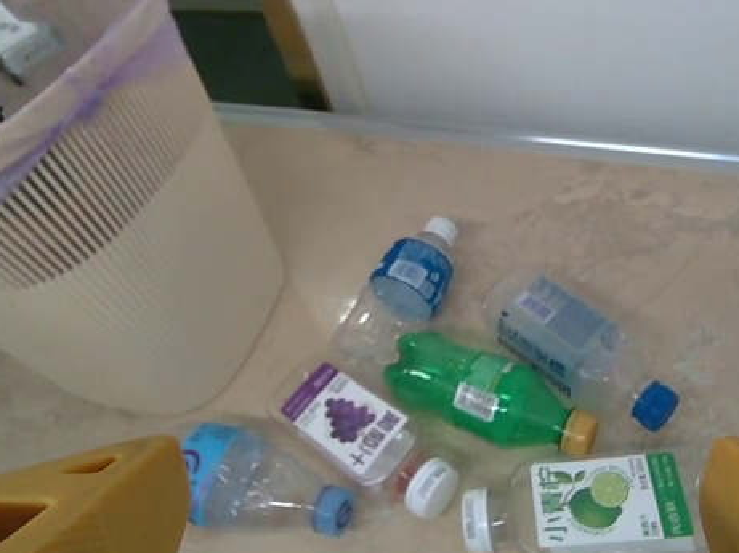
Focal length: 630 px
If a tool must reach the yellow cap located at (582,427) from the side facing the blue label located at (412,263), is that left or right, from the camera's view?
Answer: left
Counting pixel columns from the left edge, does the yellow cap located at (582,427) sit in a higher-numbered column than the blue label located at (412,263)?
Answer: yes
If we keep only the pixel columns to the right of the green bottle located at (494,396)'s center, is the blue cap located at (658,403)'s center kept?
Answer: yes
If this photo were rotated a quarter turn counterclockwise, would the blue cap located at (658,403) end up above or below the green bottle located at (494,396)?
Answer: above
